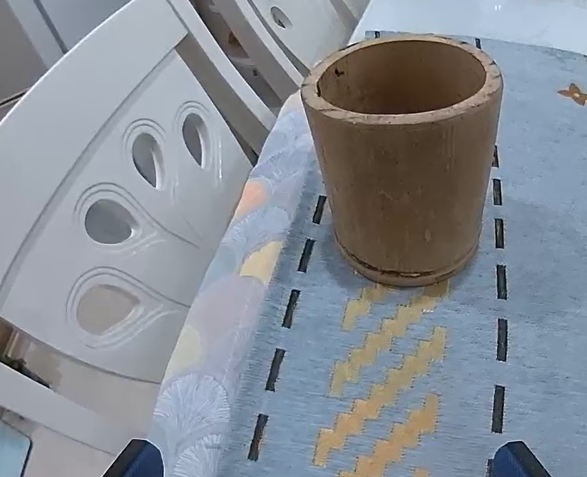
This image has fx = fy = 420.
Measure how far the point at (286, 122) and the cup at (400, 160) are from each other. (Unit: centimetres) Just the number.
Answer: 23.8
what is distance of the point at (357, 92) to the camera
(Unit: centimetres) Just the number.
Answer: 23.5
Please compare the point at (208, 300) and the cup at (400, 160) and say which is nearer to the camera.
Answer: cup at (400, 160)
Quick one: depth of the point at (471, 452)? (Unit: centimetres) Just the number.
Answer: 18.3
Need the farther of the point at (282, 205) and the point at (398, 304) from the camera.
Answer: point at (282, 205)
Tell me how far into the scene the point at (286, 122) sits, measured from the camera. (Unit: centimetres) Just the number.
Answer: 40.1
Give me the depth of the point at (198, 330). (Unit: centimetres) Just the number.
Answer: 27.5
